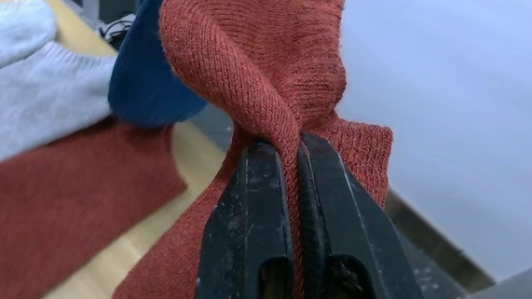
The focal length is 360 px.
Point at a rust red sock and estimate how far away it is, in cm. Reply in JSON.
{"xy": [34, 216], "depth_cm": 21.3}
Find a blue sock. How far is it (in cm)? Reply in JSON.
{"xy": [159, 104], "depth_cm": 23.7}
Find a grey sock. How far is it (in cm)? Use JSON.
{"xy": [12, 109], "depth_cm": 24.7}
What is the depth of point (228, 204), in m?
0.070
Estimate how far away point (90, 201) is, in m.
0.230
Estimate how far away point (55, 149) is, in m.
0.237
